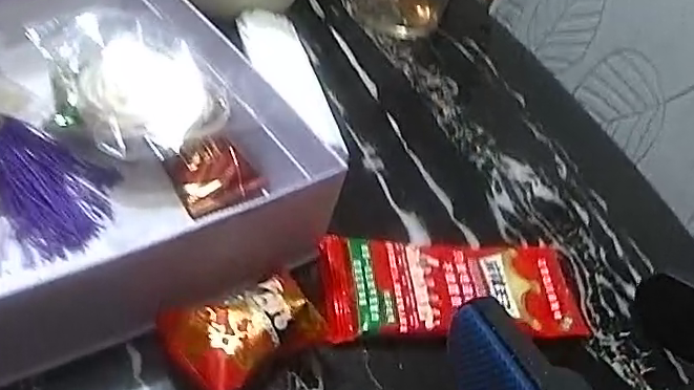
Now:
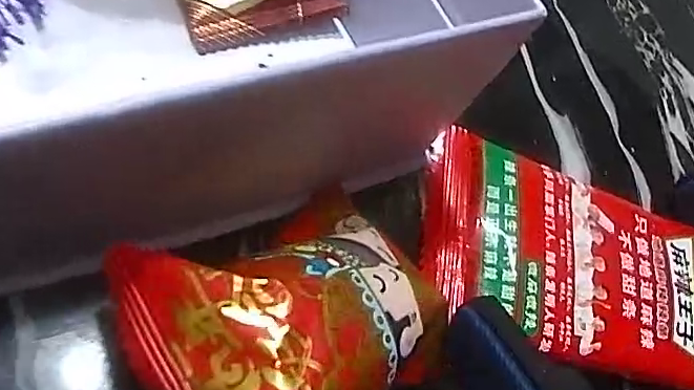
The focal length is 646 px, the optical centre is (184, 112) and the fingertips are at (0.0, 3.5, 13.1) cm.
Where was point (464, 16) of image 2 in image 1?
[316, 174]
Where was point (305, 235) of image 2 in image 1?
[240, 288]
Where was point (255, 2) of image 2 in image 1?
[218, 189]
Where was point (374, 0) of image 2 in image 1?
[277, 176]
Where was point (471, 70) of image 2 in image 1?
[324, 199]
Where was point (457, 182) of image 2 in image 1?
[336, 260]
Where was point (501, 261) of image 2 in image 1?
[367, 294]
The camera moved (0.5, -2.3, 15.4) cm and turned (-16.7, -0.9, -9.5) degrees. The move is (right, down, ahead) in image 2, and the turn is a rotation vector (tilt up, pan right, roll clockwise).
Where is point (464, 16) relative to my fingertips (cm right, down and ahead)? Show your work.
Same point in image 1: (316, 174)
Lens distortion: too large to triangulate
Depth by eye ≈ 12.9 cm
Right of the camera ≈ 6.1 cm
Down from the camera ≈ -2.1 cm
From the fingertips = (right, down, depth) - fingertips = (6.1, -2.1, 12.9) - (0.0, 3.5, 13.1) = (6.1, -5.6, -0.2) cm
Between the fingers? no
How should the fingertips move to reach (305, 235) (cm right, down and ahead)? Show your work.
Same point in image 1: (240, 288)
Lens distortion: too large to triangulate
Depth by eye ≈ 12.7 cm
Right of the camera = (x - centre x) * depth / focal length = (305 - 184) * 12.7 / 646 = 2.4 cm
Down from the camera = (y - centre y) * depth / focal length = (235 - 112) * 12.7 / 646 = 2.4 cm
From the fingertips = (right, down, depth) - fingertips = (2.4, 2.4, 12.7) - (0.0, 3.5, 13.1) = (2.4, -1.1, -0.4) cm
Between the fingers? maybe
